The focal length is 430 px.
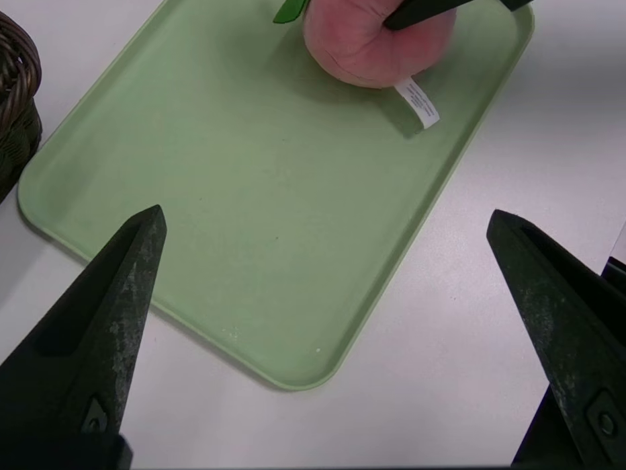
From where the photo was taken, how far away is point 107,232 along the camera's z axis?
1.029ft

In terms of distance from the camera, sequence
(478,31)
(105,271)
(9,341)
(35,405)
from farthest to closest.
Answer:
(478,31) → (9,341) → (105,271) → (35,405)

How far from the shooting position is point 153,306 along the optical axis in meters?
0.307

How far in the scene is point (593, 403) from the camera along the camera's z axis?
3.26 inches

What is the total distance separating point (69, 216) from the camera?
0.314 metres

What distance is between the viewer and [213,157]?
1.093 feet

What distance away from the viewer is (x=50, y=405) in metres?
0.063

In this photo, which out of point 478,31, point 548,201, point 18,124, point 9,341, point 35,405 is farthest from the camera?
point 478,31

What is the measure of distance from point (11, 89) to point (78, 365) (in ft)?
0.758

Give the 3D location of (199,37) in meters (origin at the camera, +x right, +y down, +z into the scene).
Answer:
(-0.094, -0.163, 0.354)

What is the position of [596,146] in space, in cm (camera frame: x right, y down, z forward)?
(23.6, -7.4, 36.8)

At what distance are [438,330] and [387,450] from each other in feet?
0.302

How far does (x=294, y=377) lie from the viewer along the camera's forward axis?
0.304 metres

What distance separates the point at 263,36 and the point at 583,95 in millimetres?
276

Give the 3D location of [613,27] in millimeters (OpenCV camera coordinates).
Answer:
(267, -184, 394)

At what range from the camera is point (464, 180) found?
1.150ft

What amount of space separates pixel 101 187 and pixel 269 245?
13.5 centimetres

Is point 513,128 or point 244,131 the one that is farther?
point 513,128

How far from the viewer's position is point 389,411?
307 millimetres

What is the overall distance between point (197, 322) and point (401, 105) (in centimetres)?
23.4

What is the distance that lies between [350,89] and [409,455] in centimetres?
28.0

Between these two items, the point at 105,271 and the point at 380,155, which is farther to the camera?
the point at 380,155

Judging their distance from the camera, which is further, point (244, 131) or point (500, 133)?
point (500, 133)
